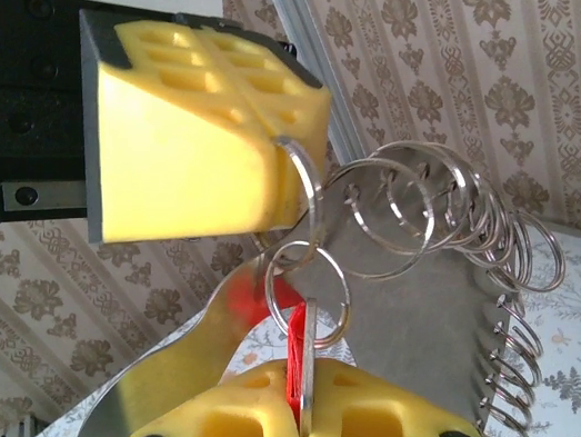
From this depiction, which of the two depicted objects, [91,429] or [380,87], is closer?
[91,429]

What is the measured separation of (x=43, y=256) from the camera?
663mm

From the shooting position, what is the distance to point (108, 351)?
0.75 metres

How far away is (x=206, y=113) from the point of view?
7.4cm

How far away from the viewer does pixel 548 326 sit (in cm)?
44.5

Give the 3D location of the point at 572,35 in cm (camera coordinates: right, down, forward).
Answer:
(29.0, -18.8, 43.7)

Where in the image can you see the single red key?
[294, 343]

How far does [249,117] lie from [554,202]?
616 mm

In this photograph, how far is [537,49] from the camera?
1.559 feet

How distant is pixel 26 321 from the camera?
671mm

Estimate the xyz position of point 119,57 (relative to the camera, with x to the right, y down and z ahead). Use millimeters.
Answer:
(-33, -31, 83)

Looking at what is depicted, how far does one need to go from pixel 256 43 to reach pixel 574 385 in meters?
0.43

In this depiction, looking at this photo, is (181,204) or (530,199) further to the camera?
(530,199)

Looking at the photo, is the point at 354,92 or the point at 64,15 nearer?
the point at 64,15

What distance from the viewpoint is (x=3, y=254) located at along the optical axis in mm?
635

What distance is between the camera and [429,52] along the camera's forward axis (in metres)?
0.60

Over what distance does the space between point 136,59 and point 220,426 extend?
0.07m

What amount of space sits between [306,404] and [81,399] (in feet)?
2.67
